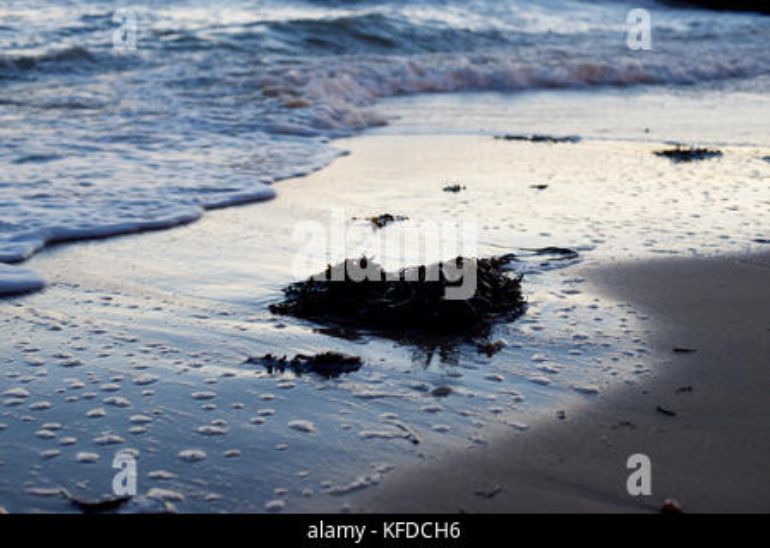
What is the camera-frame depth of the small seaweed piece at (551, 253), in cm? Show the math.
Edges: (529, 250), (578, 254)
Physical span across the line of sight ≈ 23.8 cm
Apparent span = √((578 − 529)² + (254 − 250)²) = 49 px
Focal length ≈ 900 px
Depth = focal length × physical span / apparent span = 900 × 23.8 / 49 = 437.1 cm
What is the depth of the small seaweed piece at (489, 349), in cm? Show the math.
Edges: (476, 349), (505, 345)
Physical span across the line of sight ≈ 10.3 cm
Apparent span = √((505 − 476)² + (349 − 345)²) = 29 px
Depth = focal length × physical span / apparent span = 900 × 10.3 / 29 = 319.7 cm
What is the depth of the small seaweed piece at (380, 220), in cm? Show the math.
Edges: (353, 220), (402, 215)
Physical span across the line of sight ≈ 26.9 cm
Apparent span = √((402 − 353)² + (220 − 215)²) = 49 px
Depth = focal length × physical span / apparent span = 900 × 26.9 / 49 = 494.1 cm
